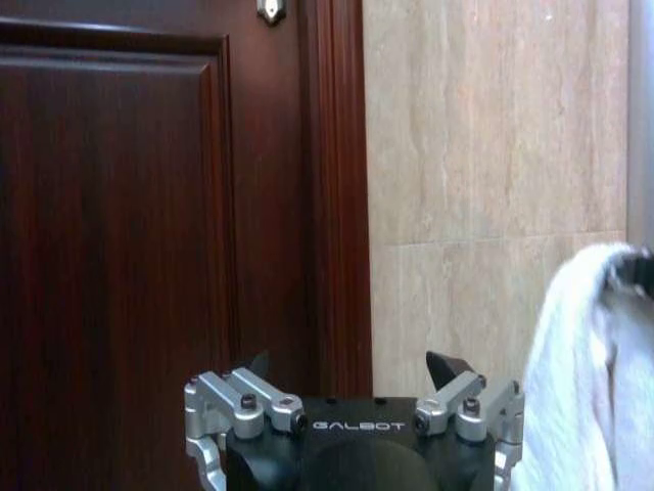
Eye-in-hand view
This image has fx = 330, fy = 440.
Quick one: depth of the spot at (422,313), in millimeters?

512 millimeters.

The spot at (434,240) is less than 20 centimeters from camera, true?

No.

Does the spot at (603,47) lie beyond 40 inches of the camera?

No.

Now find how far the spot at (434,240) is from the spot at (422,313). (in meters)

0.09 meters.

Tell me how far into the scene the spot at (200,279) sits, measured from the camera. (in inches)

21 inches.

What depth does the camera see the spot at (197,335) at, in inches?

21 inches.

